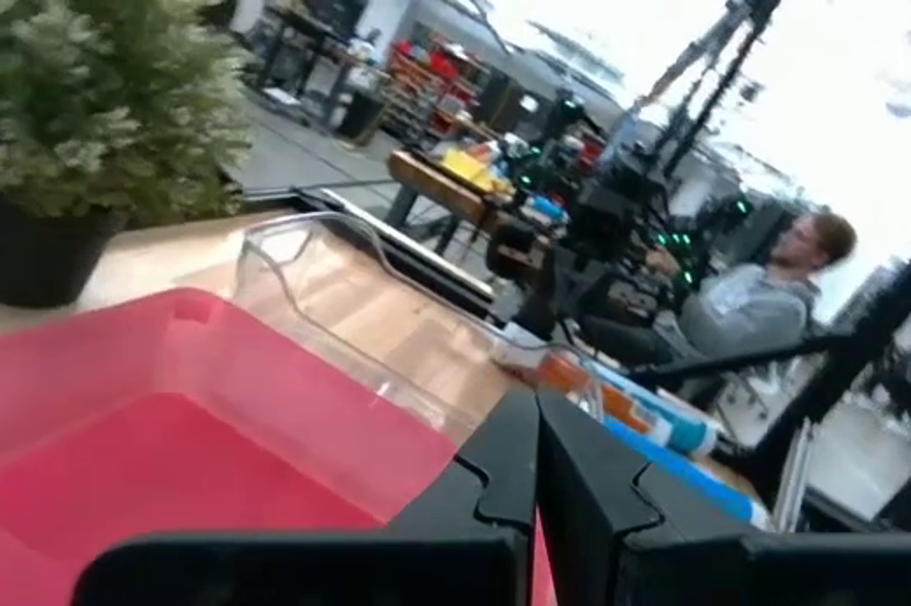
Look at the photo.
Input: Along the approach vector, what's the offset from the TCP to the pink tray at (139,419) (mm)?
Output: Approx. 182mm.
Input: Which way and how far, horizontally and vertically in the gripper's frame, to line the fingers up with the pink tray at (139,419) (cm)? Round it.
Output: You'd move 21cm to the left and 11cm down.
